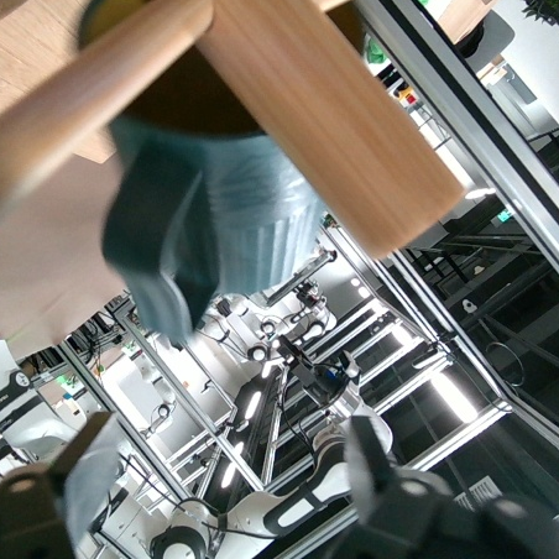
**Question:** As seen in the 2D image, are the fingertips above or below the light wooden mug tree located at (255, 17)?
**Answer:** below

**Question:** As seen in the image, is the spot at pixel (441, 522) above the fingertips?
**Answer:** no

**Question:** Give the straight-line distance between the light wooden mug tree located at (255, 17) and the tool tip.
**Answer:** approximately 13 centimetres

